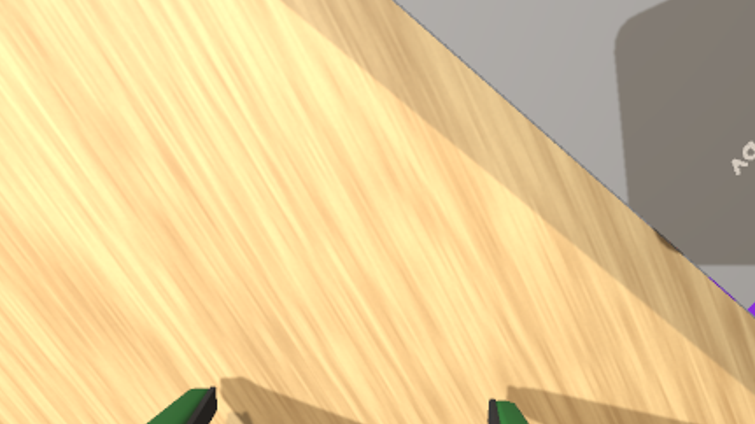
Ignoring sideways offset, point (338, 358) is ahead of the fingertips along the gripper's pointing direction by 0.008 metres.
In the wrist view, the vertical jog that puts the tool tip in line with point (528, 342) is 0.008 metres up.
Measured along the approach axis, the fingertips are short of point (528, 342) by 0.009 metres.
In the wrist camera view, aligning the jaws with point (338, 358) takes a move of 0.003 metres left and 0.005 metres up.
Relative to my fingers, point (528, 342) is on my right.
